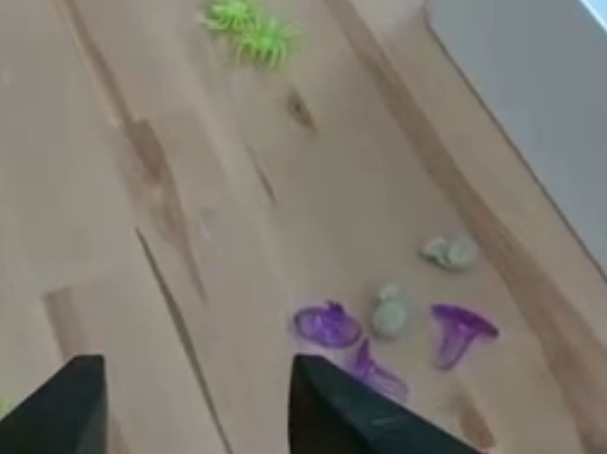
the spot at (506, 317) distance from viewpoint ... 30.7 centimeters
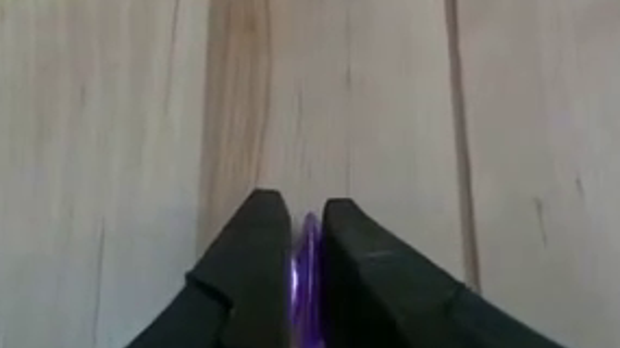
the spot at (560, 92) distance from viewpoint ... 12.5 centimeters
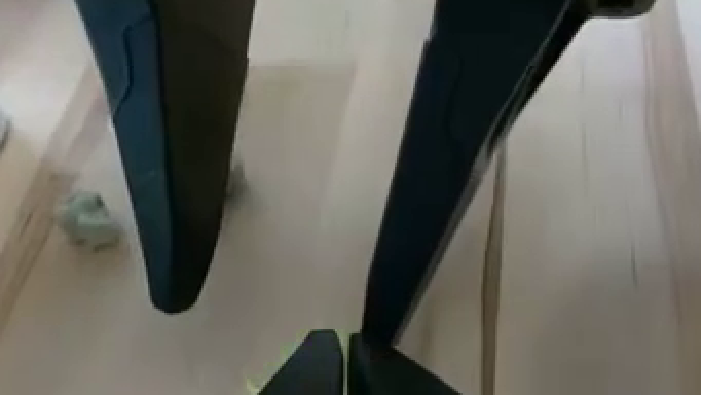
the spot at (480, 233) distance from viewpoint ... 15.5 centimeters
